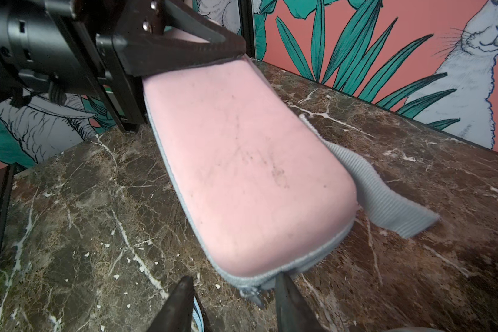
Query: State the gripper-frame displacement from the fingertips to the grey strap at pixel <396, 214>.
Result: 3.1 inches to the right, 1.1 inches up, 0.6 inches forward.
